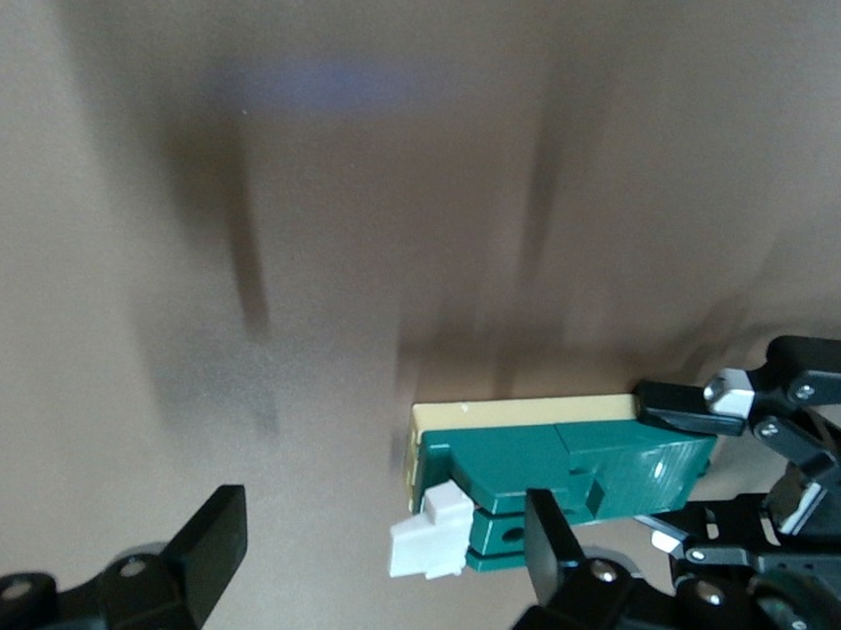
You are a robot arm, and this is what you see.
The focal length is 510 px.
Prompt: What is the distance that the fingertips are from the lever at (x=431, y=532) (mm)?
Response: 17 millimetres

